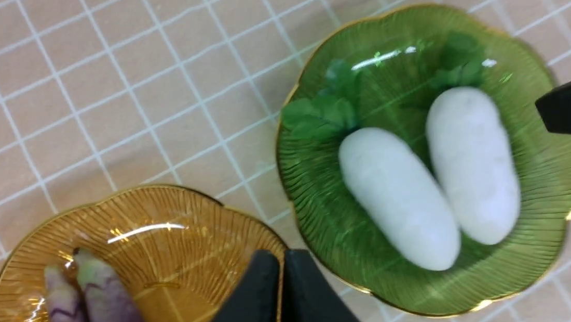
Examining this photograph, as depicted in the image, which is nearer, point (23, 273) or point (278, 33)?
point (23, 273)

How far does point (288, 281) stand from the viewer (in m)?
0.101

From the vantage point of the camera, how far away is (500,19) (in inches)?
17.46

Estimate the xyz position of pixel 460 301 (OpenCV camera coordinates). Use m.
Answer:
(0.131, 0.105, 0.356)

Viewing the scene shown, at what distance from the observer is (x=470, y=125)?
14.25 inches

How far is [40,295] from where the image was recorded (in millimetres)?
327

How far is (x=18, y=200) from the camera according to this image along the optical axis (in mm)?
360

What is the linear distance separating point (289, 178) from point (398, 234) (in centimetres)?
9.1

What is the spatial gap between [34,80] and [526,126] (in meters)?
0.411

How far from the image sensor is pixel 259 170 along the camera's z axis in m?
0.387

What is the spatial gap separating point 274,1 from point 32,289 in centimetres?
30.2

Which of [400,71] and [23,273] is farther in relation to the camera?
[400,71]

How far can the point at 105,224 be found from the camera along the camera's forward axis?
1.089ft

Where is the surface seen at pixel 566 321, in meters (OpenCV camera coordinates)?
(0.232, 0.132, 0.394)

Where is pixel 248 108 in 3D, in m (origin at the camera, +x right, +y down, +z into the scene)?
(-0.032, -0.044, 0.397)

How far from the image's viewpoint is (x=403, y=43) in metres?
0.389

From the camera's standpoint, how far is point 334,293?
3.66 inches

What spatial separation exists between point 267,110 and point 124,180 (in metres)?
0.131

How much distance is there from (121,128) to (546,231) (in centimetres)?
35.1

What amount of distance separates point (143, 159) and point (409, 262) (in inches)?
9.09

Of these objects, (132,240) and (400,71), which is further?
(400,71)
